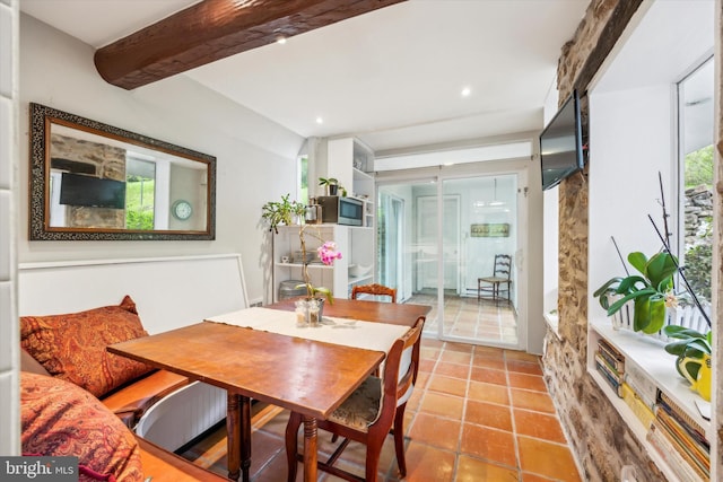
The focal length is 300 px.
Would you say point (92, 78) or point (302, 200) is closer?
point (92, 78)

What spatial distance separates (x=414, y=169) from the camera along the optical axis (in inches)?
160

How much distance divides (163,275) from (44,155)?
3.32 feet

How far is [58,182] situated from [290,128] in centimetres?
226

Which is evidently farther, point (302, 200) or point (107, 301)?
point (302, 200)

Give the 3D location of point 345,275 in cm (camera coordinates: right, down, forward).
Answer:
(-20, 42, 355)

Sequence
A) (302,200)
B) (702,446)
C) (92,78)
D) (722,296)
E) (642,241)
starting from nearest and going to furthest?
(722,296) → (702,446) → (642,241) → (92,78) → (302,200)

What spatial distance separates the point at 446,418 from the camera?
222 centimetres

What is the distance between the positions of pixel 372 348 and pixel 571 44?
2.32m

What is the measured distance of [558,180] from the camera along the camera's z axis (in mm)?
1976

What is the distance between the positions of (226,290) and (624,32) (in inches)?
125

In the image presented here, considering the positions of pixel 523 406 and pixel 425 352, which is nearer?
pixel 523 406

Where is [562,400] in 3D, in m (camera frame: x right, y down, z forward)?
(1.44, 1.14, 2.14)

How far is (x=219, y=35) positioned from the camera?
164 centimetres

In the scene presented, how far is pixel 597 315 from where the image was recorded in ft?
5.27

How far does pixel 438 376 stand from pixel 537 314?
143 centimetres

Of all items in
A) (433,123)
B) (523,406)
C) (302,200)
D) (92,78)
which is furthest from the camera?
(302,200)

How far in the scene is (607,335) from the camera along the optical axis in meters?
1.43

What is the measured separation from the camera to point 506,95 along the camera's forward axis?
2730 mm

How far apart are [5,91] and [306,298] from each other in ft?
5.67

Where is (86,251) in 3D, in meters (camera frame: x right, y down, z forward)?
(-1.80, 0.07, 1.95)

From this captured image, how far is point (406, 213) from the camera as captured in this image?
4.38 m

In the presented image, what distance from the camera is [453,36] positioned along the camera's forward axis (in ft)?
6.31
